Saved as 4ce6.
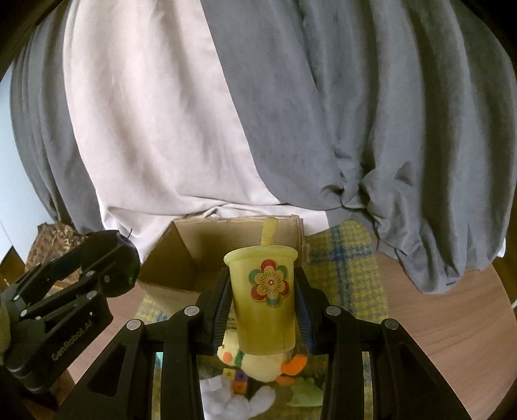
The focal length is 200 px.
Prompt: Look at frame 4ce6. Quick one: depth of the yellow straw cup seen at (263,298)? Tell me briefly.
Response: I'd estimate 9.4 centimetres.

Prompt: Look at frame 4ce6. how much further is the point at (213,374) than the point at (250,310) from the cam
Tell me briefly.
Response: 15.5 centimetres.

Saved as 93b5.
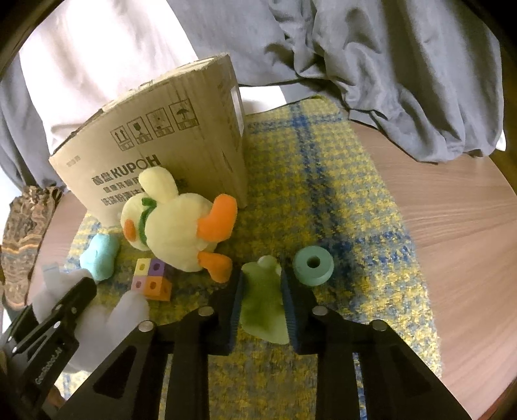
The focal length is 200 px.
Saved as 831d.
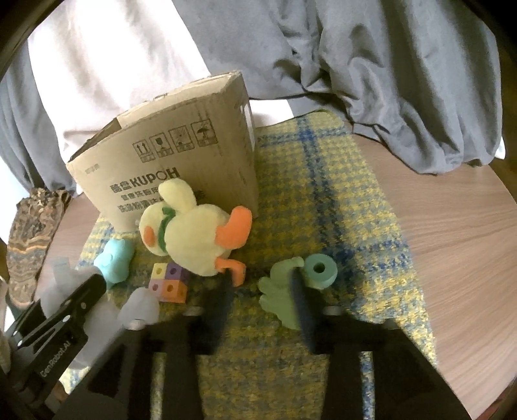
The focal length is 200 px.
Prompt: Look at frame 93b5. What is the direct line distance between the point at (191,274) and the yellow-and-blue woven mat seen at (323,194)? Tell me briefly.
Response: They're about 16.3 centimetres apart.

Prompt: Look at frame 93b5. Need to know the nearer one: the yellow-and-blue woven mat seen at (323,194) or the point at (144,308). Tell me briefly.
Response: The point at (144,308) is nearer.

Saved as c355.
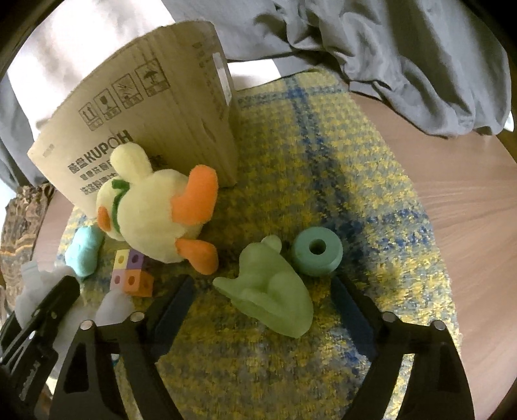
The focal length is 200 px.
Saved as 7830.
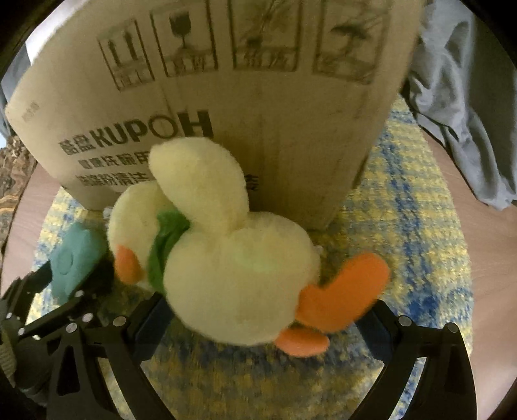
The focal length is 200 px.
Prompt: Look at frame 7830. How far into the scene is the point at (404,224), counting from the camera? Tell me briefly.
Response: About 13.9 centimetres.

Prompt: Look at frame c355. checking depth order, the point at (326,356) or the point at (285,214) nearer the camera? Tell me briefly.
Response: The point at (326,356) is nearer.

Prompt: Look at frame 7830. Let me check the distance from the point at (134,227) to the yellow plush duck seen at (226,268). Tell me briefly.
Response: 4.5 centimetres

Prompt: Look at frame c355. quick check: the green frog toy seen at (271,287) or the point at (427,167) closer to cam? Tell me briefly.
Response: It's the green frog toy seen at (271,287).

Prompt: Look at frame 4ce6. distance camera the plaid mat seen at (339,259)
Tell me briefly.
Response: 41.3 centimetres or so.

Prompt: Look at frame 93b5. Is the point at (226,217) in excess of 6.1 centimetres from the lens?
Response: yes

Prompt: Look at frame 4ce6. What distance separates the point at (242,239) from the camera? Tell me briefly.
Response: Roughly 34.7 centimetres.

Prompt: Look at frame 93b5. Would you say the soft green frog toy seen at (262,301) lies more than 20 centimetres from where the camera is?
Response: no

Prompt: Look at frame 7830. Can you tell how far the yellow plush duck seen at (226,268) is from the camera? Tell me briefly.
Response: Maybe 6.7 centimetres.

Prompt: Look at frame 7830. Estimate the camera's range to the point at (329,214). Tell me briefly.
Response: It's 11.5 centimetres away.

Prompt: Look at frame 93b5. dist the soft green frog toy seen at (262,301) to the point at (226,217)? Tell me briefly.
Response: Close to 6.4 centimetres.

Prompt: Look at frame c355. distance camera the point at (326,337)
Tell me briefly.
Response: Somewhere near 10.6 centimetres.

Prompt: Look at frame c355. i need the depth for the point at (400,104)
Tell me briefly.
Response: I'd say 20.6 centimetres.

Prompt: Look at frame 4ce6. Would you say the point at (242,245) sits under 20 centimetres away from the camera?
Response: no

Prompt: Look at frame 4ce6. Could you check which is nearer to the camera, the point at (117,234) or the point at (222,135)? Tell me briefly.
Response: The point at (117,234) is the nearer one.

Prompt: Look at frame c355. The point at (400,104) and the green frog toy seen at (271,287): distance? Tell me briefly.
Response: approx 31.2 centimetres

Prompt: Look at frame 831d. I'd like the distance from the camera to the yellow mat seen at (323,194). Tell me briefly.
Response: Close to 24.6 centimetres.

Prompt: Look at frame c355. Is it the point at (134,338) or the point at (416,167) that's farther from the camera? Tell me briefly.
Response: The point at (416,167) lies farther out.

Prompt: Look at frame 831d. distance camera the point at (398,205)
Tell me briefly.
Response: It's roughly 22.0 centimetres from the lens.

